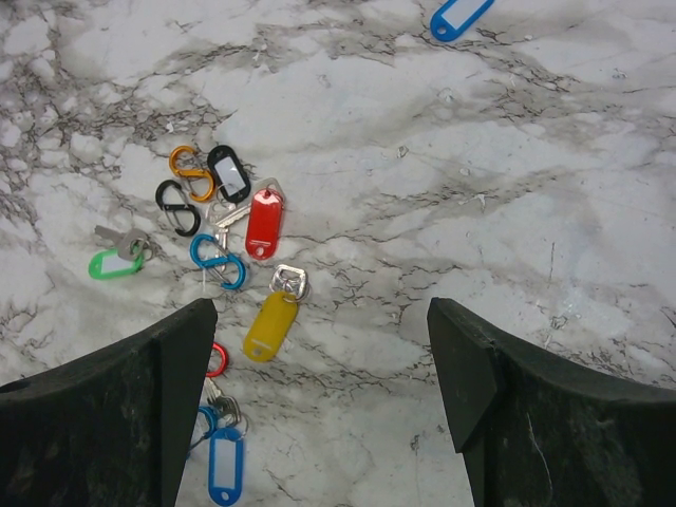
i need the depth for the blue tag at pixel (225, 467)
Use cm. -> 26.5 cm
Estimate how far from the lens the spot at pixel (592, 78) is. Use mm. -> 242 mm
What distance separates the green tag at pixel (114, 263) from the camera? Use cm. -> 31.4 cm
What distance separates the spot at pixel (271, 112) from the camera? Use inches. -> 11.8 in
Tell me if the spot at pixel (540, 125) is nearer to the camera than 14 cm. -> Nope
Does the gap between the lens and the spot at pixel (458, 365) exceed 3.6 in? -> Yep
